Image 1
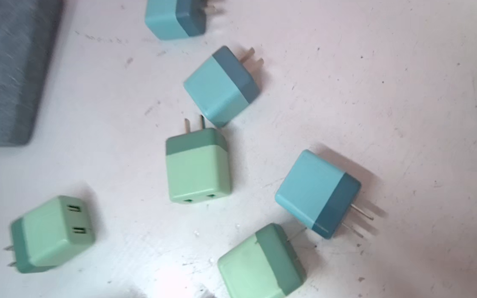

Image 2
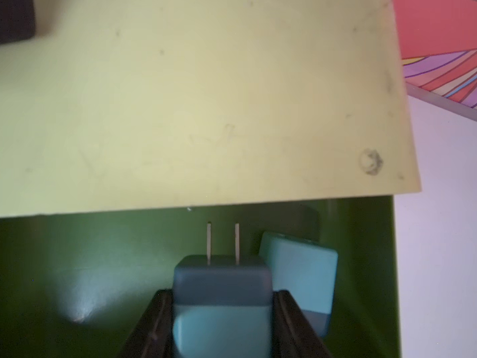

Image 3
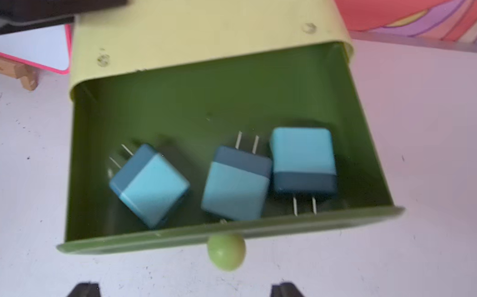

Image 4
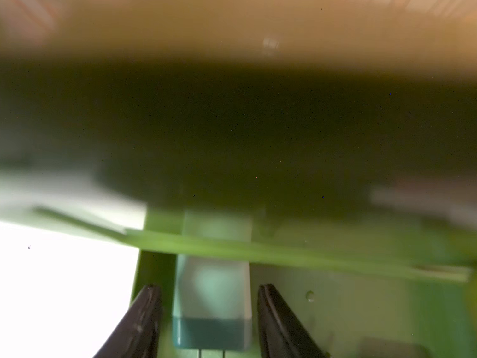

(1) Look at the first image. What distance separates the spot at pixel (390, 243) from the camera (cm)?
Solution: 17.4
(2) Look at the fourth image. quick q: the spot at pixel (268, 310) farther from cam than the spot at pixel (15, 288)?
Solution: no
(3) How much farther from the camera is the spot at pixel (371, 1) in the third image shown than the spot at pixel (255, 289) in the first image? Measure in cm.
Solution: 31.6
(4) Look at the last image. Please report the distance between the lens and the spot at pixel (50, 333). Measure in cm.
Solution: 17.9
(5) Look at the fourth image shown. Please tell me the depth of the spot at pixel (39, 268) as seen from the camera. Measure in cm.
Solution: 19.7
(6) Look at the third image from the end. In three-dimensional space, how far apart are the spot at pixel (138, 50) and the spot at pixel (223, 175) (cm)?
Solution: 5.3
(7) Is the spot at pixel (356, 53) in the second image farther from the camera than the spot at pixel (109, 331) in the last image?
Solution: no
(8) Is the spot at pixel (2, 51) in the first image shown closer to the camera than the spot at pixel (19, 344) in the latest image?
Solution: no
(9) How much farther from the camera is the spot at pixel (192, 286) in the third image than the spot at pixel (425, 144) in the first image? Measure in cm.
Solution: 16.0
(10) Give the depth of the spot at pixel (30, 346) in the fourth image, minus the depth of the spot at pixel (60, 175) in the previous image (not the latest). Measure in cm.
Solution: -21.5
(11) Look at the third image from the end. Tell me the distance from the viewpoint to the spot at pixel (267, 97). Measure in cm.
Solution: 8.5
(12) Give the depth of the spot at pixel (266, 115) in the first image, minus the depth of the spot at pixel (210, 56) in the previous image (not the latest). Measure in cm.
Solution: 3.8
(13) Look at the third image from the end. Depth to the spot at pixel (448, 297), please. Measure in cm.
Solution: 33.1
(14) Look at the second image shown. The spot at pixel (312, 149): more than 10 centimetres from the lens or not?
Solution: no
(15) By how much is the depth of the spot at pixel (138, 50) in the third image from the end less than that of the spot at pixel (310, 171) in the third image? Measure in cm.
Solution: 13.7
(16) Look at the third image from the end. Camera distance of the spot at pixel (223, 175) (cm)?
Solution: 7.9
